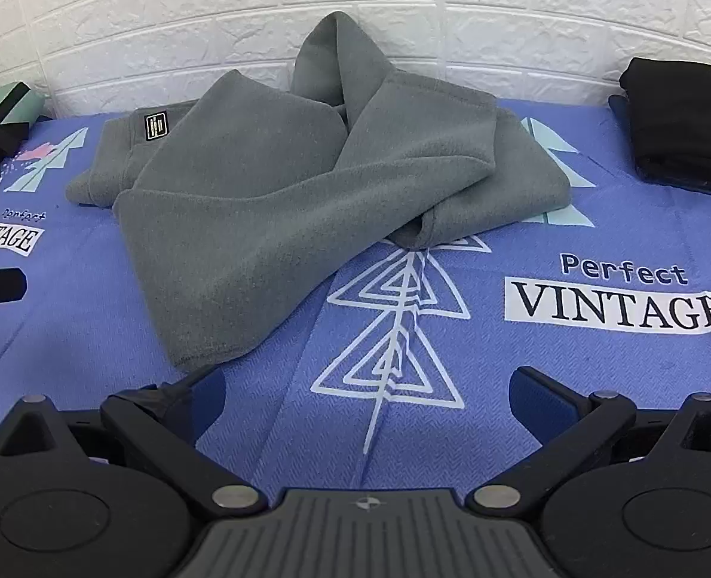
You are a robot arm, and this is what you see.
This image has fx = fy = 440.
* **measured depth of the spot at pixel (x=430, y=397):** 221 millimeters
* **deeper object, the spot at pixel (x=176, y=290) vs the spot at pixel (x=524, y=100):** the spot at pixel (x=524, y=100)
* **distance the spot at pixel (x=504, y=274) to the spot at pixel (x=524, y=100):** 260 millimeters
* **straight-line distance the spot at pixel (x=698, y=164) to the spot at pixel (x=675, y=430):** 316 millimeters
